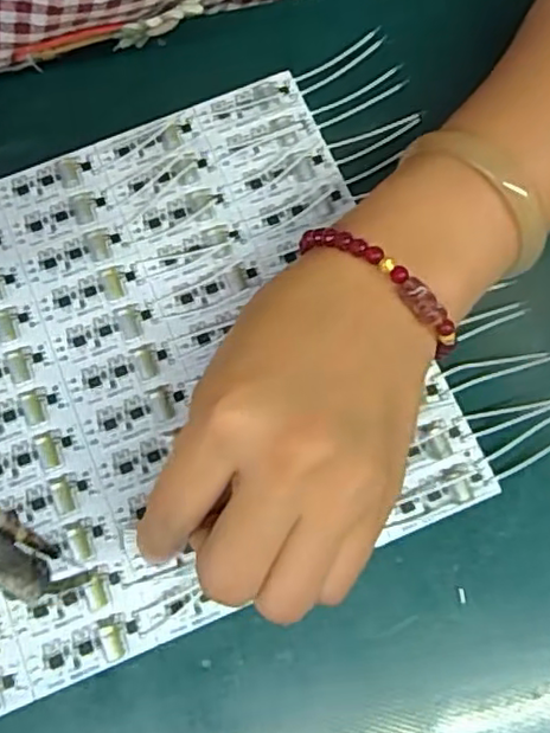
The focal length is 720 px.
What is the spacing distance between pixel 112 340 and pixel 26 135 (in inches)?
4.03

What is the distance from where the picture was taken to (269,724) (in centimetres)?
26.8

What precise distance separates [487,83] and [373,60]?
59mm

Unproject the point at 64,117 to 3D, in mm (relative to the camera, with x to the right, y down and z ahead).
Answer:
(-94, -112, 309)

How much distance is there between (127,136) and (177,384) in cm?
11.2

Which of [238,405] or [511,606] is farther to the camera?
[511,606]

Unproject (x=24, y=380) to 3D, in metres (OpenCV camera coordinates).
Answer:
(-0.101, 0.005, 0.283)

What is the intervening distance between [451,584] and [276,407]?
4.97 inches

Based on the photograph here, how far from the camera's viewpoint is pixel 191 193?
0.30 meters

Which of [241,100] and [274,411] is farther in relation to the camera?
[241,100]

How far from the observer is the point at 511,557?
28.6 centimetres

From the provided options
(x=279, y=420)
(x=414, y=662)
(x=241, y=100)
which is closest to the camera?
(x=279, y=420)

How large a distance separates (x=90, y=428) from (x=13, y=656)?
0.09m

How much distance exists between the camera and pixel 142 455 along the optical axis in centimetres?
28.2

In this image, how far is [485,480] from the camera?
288mm

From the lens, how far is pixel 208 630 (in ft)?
0.89

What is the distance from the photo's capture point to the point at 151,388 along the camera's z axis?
0.940 feet

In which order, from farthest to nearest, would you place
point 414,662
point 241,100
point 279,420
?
point 241,100
point 414,662
point 279,420

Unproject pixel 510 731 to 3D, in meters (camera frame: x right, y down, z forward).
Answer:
(0.082, 0.127, 0.274)

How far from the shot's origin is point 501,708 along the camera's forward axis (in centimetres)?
27.5

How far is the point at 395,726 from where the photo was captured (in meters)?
0.27

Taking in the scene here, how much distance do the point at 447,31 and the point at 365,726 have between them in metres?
0.28

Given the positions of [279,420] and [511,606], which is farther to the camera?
[511,606]
